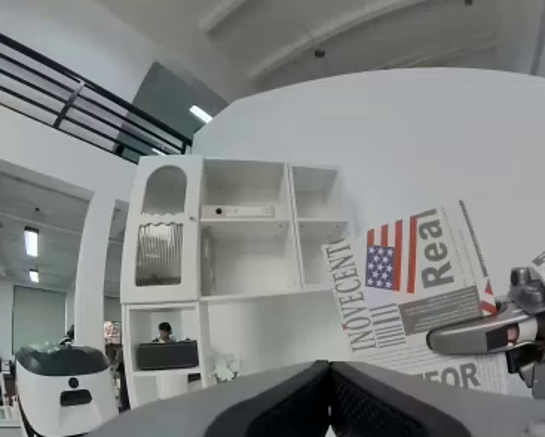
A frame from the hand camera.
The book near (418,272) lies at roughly 8 inches from the camera.
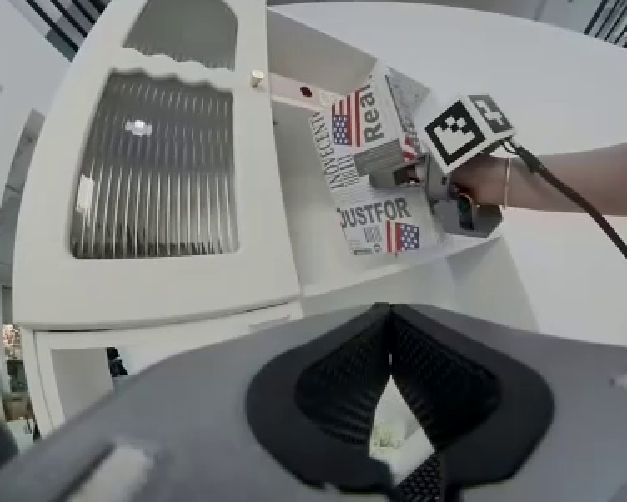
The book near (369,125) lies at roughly 13 inches from the camera.
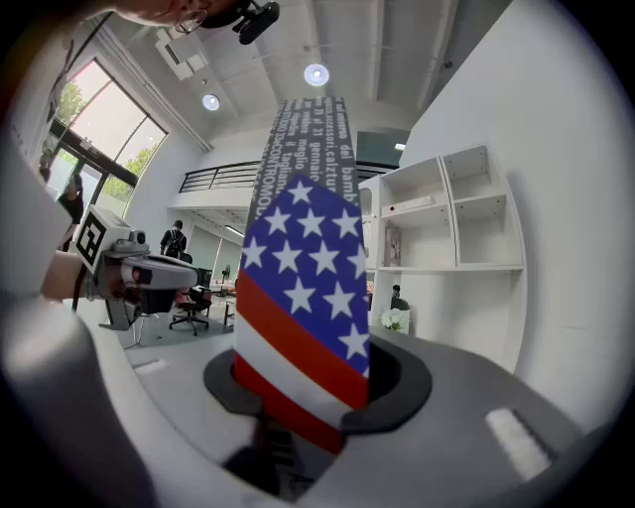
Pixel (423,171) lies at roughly 30 inches from the camera.
